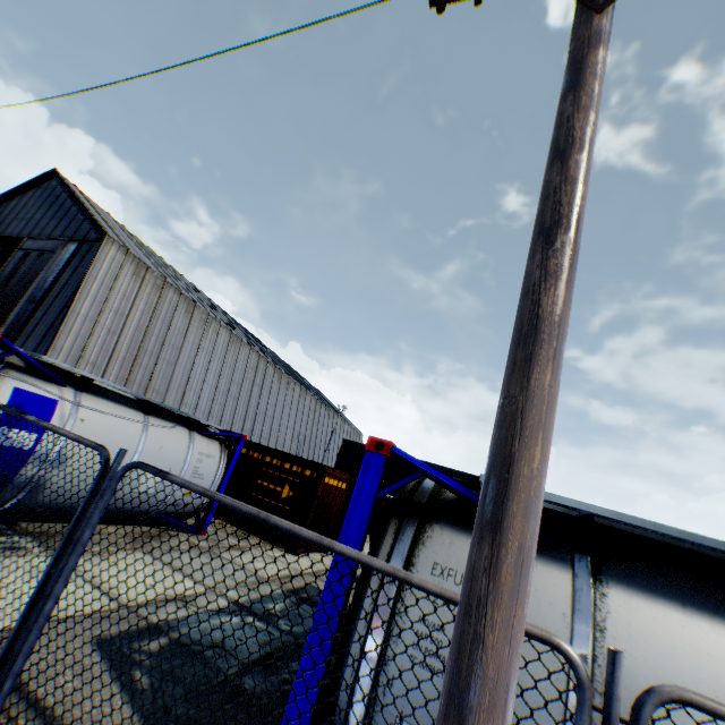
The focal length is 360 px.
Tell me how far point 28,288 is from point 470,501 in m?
28.2

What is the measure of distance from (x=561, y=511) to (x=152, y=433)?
340 inches

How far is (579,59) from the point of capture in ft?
6.82

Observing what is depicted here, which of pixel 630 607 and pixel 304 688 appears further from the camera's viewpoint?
pixel 304 688

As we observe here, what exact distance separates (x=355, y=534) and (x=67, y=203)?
106 ft

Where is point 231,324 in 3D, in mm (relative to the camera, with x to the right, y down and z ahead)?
(-12678, -3677, 35125)

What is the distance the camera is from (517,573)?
3.88 feet

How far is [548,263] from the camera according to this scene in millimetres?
1596

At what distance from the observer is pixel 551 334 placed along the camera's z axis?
4.82ft

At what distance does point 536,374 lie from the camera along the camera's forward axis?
141 centimetres

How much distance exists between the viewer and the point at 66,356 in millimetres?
18516

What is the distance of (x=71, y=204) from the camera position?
24750 mm

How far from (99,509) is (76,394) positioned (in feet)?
17.6

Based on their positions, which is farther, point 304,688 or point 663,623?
point 304,688

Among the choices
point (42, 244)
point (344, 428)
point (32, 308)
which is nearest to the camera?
point (32, 308)

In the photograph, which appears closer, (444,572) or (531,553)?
(531,553)

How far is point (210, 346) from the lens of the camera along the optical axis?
2828 centimetres

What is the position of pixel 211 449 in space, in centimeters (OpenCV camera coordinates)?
(-435, 249, 1043)

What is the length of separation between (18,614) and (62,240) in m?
25.7

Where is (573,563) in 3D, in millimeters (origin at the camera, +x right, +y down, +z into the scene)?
(1622, 1544, 2783)

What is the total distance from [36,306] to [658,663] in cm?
2742

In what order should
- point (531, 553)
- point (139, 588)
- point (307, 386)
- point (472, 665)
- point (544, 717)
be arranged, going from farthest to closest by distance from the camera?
1. point (307, 386)
2. point (139, 588)
3. point (544, 717)
4. point (531, 553)
5. point (472, 665)

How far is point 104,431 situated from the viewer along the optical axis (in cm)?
752
